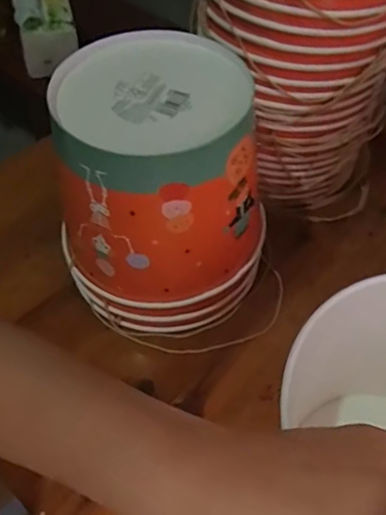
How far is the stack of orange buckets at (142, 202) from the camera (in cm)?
40.0
